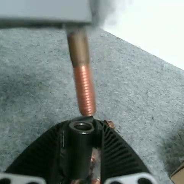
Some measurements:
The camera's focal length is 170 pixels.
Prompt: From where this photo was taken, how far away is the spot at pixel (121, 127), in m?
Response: Approx. 0.253 m.

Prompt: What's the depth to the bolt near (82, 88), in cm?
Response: Approx. 9.4 cm.

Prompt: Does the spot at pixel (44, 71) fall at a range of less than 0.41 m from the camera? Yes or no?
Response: Yes.

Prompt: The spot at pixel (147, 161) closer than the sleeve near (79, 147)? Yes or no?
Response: No.

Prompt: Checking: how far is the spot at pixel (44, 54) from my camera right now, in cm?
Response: Approx. 34.5 cm.

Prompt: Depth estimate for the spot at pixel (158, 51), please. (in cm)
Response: Approx. 44.0 cm.

